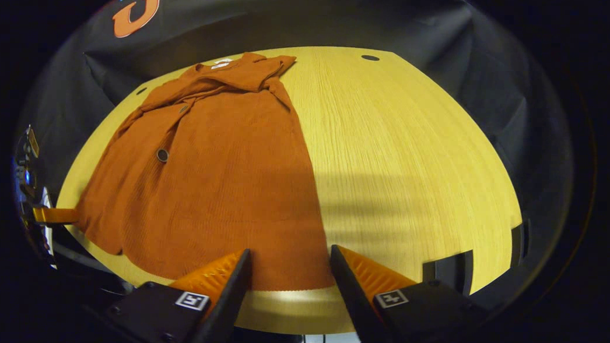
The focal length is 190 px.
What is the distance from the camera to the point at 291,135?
213mm

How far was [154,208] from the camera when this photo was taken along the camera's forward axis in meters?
0.15

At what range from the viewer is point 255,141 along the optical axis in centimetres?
20.8

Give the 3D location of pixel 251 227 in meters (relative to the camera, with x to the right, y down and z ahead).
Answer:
(-0.045, 0.055, 0.148)

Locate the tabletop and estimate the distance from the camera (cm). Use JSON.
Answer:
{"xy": [412, 151], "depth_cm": 19.5}

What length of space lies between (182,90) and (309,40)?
0.47 m

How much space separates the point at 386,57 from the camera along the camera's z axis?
0.43 metres

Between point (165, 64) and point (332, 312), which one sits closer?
point (332, 312)

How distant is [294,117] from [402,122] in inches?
5.90

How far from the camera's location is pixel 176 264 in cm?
12.0

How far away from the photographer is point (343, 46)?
50.0cm

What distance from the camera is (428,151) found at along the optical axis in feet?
0.64

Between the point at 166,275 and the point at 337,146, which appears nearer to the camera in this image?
the point at 166,275

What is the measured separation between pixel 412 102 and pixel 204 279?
1.200 ft

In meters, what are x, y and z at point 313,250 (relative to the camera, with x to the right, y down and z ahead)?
(0.008, 0.072, 0.137)

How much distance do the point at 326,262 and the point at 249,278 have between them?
6.2 cm

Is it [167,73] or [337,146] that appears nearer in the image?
[337,146]

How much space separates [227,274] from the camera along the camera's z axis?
0.09m
